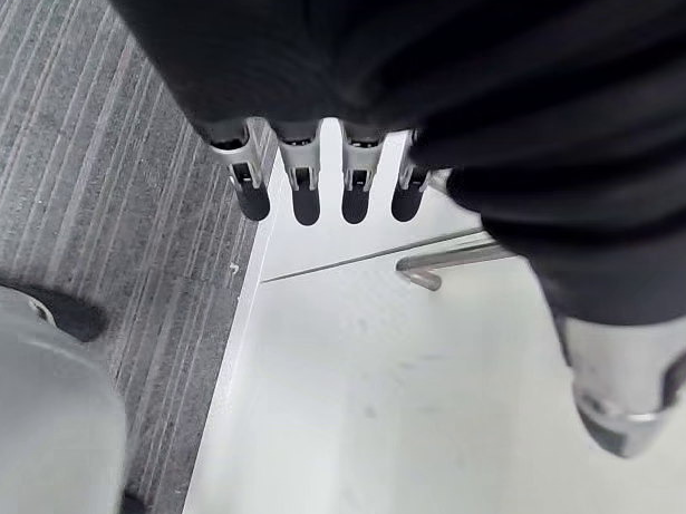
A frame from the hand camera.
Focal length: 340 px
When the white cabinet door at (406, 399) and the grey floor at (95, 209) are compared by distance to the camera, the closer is the white cabinet door.
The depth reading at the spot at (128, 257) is 54 cm.
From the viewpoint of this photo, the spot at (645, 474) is 9 cm away.
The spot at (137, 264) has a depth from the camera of 54 cm.
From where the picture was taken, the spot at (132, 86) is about 56 cm away.
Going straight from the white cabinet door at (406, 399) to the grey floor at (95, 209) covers 56 cm.
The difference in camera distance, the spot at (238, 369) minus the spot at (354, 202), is 32 cm.
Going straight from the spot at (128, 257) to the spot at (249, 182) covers 50 cm.
